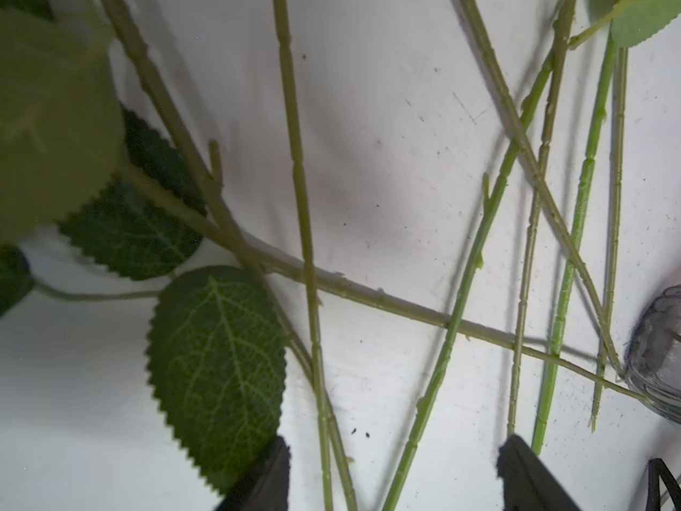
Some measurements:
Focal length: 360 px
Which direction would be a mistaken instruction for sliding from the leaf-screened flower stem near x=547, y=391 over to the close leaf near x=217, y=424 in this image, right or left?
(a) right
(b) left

(a)

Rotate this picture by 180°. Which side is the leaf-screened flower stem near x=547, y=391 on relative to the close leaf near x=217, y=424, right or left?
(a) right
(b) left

(b)

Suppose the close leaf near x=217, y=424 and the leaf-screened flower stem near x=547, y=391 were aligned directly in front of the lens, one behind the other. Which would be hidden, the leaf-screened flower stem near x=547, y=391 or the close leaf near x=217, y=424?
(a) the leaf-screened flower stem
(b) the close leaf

(a)

